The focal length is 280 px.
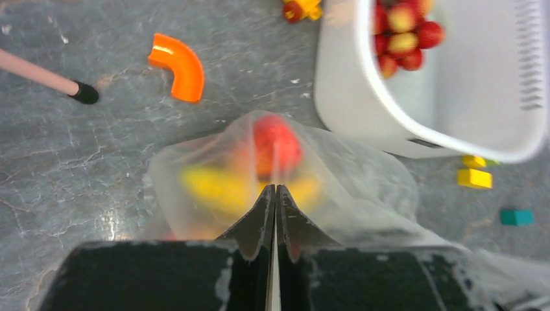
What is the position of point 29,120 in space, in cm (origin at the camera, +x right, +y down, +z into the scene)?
(-24.5, -3.5, 27.3)

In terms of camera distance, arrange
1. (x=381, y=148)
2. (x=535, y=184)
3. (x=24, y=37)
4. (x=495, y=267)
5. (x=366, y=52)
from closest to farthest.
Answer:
1. (x=366, y=52)
2. (x=24, y=37)
3. (x=381, y=148)
4. (x=495, y=267)
5. (x=535, y=184)

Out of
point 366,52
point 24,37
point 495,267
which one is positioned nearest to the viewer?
point 366,52

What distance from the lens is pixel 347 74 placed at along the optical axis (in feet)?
0.954

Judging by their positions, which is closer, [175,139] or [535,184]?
[175,139]

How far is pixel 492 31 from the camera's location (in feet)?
1.365

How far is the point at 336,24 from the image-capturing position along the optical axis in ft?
1.128

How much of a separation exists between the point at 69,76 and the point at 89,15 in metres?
0.073

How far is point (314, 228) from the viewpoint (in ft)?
0.293

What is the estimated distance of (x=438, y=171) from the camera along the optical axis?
46.7 centimetres

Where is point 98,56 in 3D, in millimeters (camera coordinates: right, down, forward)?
(-198, -110, 304)

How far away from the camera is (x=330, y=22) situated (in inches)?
14.49

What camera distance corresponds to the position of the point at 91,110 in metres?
0.293

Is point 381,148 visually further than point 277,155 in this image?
Yes

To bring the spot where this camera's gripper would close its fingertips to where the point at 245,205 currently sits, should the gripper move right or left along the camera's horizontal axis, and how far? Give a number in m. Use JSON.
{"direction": "left", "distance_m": 0.029}

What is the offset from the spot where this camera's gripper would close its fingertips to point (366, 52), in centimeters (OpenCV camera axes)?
(7.9, -11.1, 9.9)

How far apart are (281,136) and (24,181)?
24.7 cm

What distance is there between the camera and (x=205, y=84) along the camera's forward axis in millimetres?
343

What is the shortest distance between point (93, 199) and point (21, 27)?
188 mm

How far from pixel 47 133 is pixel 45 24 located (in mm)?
117

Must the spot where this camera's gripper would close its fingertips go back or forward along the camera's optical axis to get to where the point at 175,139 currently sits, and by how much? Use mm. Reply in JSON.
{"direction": "forward", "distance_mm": 172}

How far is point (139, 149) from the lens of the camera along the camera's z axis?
0.305 metres

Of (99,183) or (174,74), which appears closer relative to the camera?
(99,183)

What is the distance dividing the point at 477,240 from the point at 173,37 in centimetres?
56.5

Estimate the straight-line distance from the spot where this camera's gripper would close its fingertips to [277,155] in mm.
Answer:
119

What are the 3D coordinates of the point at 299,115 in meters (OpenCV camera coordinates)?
(0.027, -0.056, 0.384)

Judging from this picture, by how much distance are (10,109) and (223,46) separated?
0.751 ft
